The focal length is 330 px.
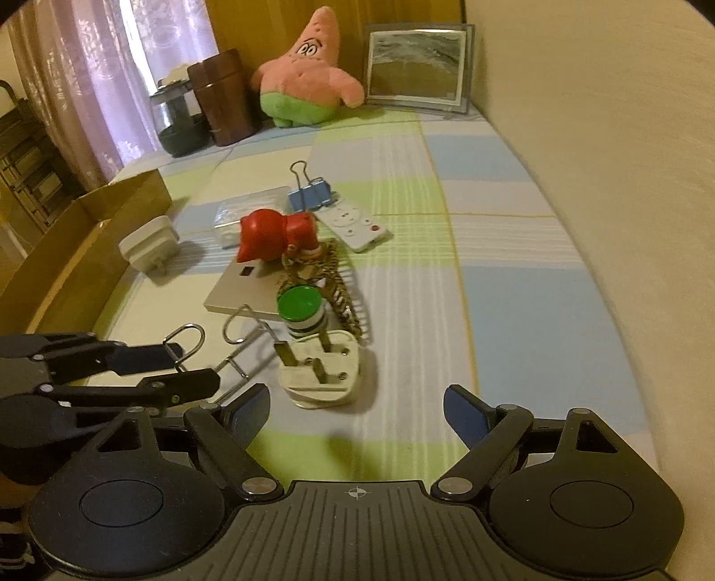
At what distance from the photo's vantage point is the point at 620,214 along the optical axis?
18.3cm

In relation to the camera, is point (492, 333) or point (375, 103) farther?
point (375, 103)

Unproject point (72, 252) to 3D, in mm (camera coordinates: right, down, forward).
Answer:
(-490, -98, 416)

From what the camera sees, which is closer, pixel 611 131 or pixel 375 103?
pixel 611 131

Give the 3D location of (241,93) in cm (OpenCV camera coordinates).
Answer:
(-22.2, -41.8, 52.2)

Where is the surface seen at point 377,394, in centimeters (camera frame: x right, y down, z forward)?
(1.3, 5.2, 20.1)

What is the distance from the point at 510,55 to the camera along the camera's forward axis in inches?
12.28

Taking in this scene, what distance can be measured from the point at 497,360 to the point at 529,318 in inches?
1.79

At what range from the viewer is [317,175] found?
1.325ft

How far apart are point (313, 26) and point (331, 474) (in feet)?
2.178

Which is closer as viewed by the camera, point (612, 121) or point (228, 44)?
point (612, 121)

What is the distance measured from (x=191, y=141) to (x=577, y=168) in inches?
27.04

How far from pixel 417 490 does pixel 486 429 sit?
0.047 m

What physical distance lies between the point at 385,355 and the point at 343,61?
1.982ft

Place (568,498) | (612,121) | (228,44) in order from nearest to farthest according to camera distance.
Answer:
(568,498) < (612,121) < (228,44)

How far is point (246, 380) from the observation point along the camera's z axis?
0.221 meters

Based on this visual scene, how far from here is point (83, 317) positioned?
0.912 ft

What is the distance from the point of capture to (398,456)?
17.3cm

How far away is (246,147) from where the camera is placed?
539mm

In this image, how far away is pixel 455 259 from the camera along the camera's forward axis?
0.268m

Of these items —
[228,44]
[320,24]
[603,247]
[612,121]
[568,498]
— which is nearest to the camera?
[568,498]

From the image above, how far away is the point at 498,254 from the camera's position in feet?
0.866

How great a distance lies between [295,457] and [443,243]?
0.209 meters
